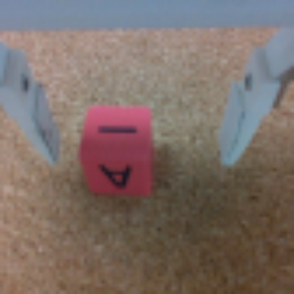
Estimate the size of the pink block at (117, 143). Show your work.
True size ≈ 4.7 cm
Opposite edges: (117, 106), (117, 194)
Apparent size = 194 - 106 = 88 px
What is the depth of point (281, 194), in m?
0.202
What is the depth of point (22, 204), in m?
0.205
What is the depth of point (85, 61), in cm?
27.8
